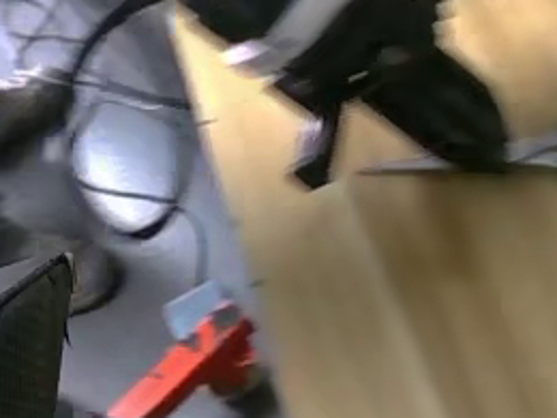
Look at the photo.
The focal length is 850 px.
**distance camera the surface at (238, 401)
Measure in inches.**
42.1

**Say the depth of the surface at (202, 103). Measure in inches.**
16.6

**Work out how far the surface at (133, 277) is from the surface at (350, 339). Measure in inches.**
37.2

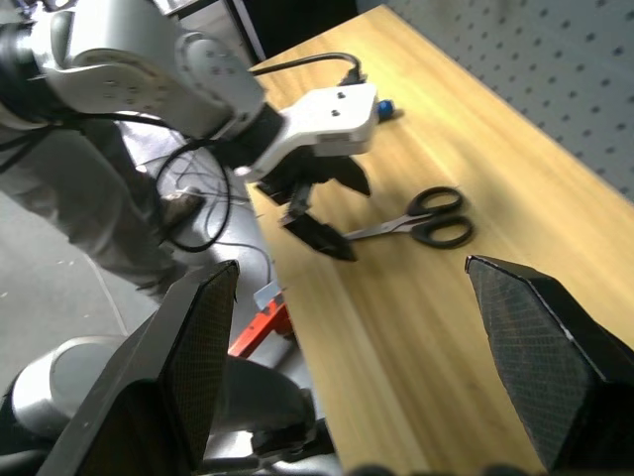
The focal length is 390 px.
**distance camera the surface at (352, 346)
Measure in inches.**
12.0

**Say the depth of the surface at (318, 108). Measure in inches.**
10.5

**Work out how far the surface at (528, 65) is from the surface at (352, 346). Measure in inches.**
11.3

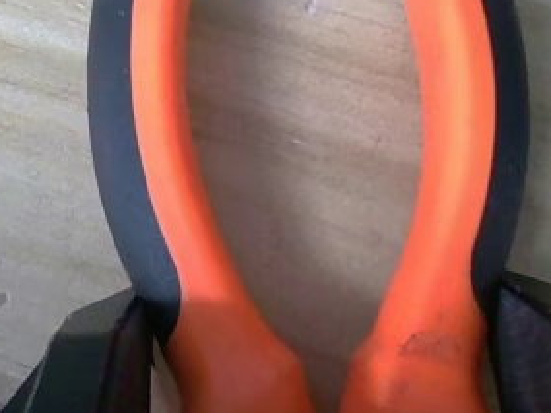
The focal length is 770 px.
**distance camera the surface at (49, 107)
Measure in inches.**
4.5

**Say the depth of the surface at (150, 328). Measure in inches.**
3.6

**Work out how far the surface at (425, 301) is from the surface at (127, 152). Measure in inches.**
1.6

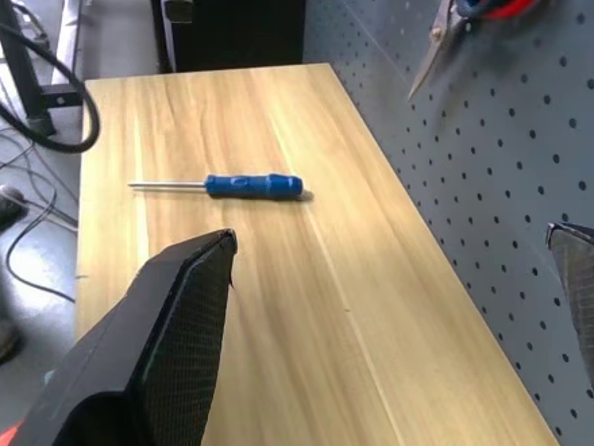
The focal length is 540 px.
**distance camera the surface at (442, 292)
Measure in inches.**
16.4

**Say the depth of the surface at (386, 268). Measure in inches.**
17.1

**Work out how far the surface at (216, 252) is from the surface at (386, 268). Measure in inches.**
13.8

